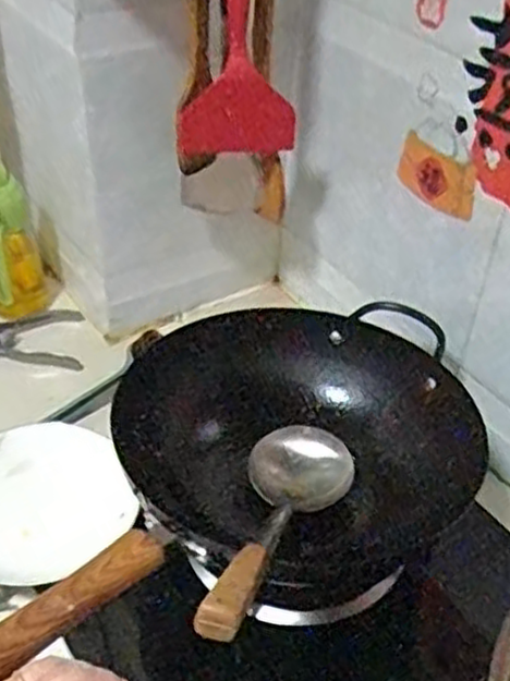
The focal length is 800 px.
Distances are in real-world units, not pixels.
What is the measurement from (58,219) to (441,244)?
1.600 ft

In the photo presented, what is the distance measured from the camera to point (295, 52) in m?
0.99

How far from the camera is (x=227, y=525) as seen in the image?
27.57 inches

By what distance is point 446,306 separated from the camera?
876mm

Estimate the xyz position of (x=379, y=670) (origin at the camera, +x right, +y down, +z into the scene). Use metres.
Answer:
(0.110, 0.290, 0.673)

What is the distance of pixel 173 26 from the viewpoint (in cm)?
84.1

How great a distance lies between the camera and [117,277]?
1.04 m

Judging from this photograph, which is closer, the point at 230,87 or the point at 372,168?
the point at 230,87

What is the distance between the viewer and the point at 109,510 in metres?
0.80

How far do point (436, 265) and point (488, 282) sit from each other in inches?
3.10

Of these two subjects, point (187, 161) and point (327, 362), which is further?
point (187, 161)

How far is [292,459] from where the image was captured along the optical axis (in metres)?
0.75

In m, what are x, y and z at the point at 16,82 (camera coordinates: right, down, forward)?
(-0.302, -0.325, 1.050)

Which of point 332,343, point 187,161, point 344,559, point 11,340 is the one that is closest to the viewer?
point 344,559

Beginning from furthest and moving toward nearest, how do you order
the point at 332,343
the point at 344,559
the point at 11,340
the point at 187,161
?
1. the point at 11,340
2. the point at 187,161
3. the point at 332,343
4. the point at 344,559

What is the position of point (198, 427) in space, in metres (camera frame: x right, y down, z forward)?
(-0.052, 0.081, 0.733)

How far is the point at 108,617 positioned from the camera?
0.70 metres

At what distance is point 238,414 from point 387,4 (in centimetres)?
43.4

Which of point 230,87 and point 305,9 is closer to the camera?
point 230,87

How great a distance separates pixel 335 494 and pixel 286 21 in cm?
57.1

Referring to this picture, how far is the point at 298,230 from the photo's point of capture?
3.507 ft

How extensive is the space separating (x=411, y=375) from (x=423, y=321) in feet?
0.18

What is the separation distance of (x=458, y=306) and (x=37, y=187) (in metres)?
0.55
